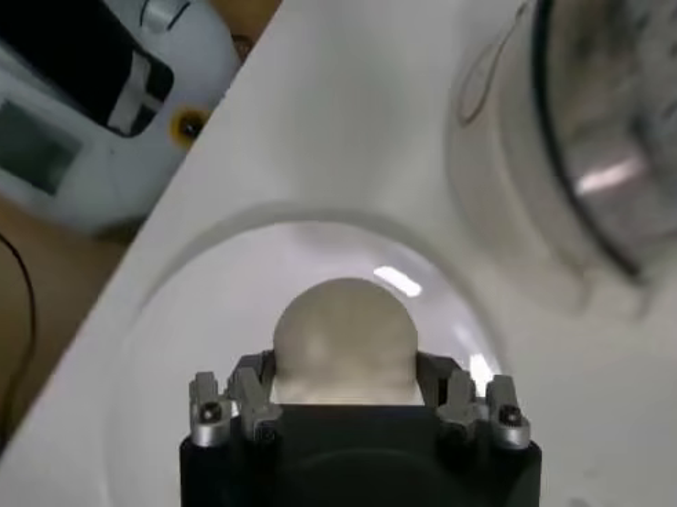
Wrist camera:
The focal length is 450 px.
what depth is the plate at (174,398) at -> approximately 13.8 inches
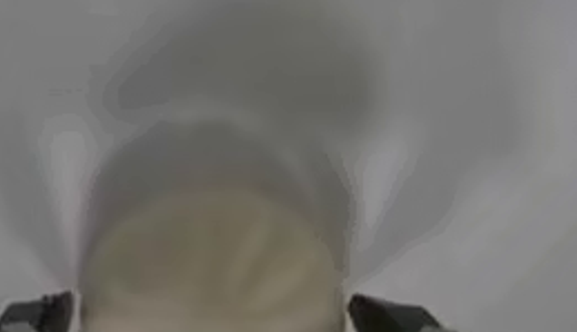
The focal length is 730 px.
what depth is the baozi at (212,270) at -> approximately 9.5 inches
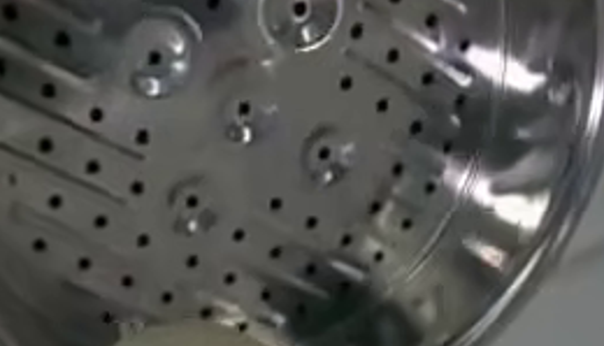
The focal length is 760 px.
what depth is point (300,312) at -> approximately 16.5 inches
